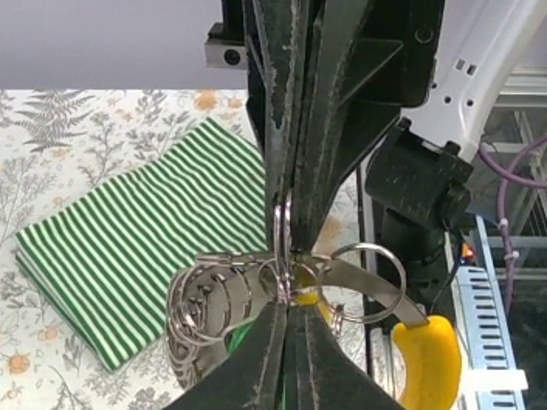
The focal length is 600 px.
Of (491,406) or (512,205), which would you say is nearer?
(491,406)

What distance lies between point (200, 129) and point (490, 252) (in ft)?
1.208

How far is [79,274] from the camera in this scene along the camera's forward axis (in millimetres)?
597

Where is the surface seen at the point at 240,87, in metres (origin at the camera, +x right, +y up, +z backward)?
(-0.045, 0.165, -0.865)

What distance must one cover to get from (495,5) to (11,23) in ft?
2.041

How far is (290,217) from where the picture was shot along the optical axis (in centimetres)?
14.6

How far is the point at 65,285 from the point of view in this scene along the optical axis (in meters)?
0.589

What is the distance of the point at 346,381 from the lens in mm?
90

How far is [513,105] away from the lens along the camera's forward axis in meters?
0.775

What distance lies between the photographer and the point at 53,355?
555mm

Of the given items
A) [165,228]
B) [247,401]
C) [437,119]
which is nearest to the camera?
[247,401]

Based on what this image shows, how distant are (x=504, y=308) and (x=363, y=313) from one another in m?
0.137

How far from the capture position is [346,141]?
0.181 m

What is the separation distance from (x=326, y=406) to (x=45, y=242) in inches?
23.10

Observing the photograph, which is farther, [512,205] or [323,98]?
[512,205]

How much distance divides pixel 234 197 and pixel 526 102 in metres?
0.406

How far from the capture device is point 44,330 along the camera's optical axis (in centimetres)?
57.3

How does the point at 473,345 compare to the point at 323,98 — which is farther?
the point at 473,345

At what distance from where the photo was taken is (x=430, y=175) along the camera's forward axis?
19.62 inches

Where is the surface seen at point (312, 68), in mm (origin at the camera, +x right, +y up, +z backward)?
(10, 33, -150)

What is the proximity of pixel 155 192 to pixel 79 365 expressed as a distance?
0.209 metres

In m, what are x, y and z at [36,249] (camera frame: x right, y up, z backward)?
(-0.238, -0.046, -0.612)

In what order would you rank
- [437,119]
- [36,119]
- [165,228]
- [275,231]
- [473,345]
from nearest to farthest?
[275,231] → [437,119] → [473,345] → [165,228] → [36,119]
